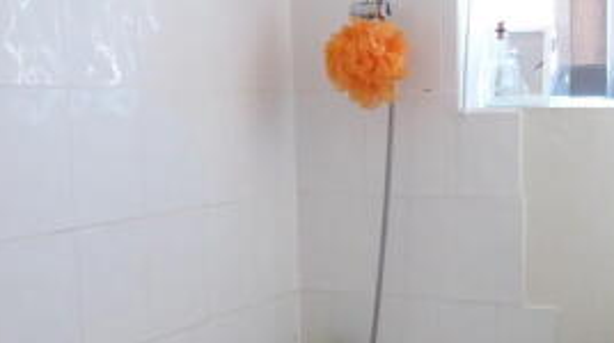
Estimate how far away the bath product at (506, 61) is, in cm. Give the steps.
Opposite edges: (497, 21), (515, 101)
Real size ≈ 19.6 cm
Size in pixels = √((515 − 497)² + (101 − 21)²) = 82 px
Focal length ≈ 960 px
Distance from the camera = focal length × real size ÷ size in pixels = 960 × 19.6 ÷ 82 = 229.5 cm
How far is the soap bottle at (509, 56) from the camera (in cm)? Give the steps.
Opposite edges: (497, 21), (515, 101)
Real size ≈ 19.6 cm
Size in pixels = √((515 − 497)² + (101 − 21)²) = 82 px
Distance from the camera = focal length × real size ÷ size in pixels = 960 × 19.6 ÷ 82 = 229.5 cm
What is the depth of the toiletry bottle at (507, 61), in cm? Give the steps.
Opposite edges: (504, 21), (504, 101)
Real size ≈ 19.0 cm
Size in pixels = 101 − 21 = 80 px
Distance from the camera = focal length × real size ÷ size in pixels = 960 × 19.0 ÷ 80 = 228.0 cm
